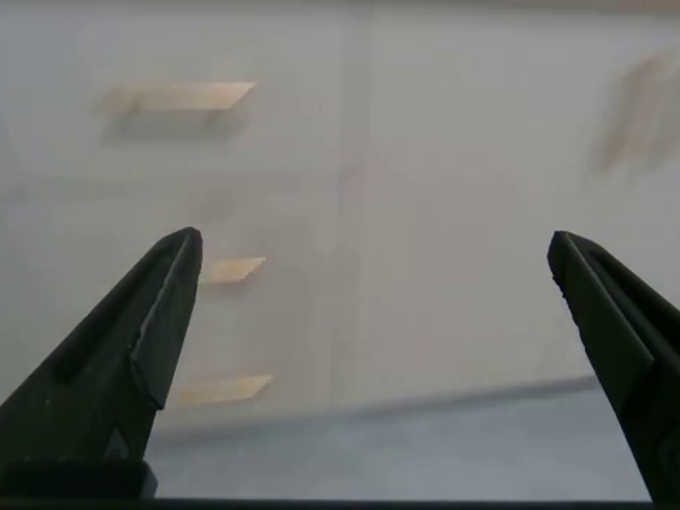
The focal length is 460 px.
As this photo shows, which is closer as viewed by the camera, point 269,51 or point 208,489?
point 269,51

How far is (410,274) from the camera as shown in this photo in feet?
2.182

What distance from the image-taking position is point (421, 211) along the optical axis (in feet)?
2.017

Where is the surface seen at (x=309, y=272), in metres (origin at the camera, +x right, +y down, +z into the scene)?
(-0.041, 0.025, 0.634)

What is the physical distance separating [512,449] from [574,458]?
0.112 meters

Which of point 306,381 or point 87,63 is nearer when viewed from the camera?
point 87,63

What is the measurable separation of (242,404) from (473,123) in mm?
545

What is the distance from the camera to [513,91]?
54.6 cm

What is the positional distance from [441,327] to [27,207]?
0.580 meters

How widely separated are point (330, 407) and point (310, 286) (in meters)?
0.256

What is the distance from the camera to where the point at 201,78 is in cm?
48.5

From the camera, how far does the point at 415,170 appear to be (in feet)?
1.910

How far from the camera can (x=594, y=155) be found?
61.1 centimetres

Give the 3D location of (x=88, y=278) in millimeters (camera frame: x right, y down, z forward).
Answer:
(-317, 30, 586)

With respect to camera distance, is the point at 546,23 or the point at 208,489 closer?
the point at 546,23

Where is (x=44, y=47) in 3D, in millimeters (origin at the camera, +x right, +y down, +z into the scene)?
(-285, -201, 448)

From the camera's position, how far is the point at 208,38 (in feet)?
1.528

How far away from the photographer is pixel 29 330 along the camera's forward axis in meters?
0.615

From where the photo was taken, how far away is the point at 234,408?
75.1 centimetres

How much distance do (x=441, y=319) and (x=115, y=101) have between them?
20.81 inches
